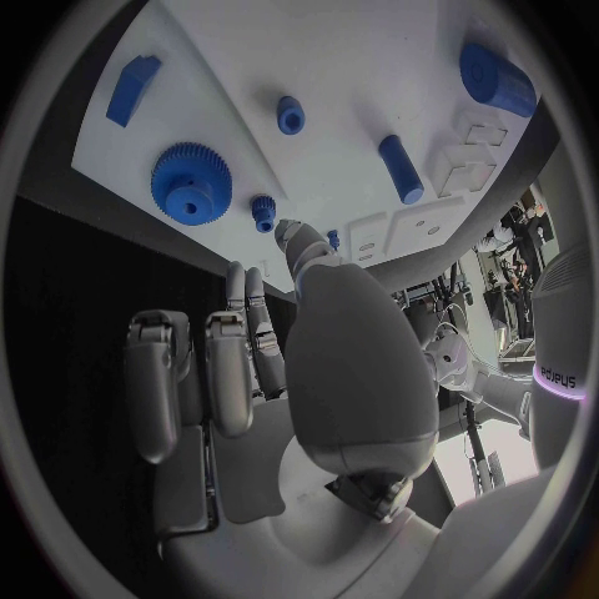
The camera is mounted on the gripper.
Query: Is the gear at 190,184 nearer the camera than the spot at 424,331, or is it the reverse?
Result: The gear at 190,184.
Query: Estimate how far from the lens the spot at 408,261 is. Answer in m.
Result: ~0.359 m.
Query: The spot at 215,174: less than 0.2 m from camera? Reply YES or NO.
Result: YES.
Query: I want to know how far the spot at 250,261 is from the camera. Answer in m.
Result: ~0.231 m.
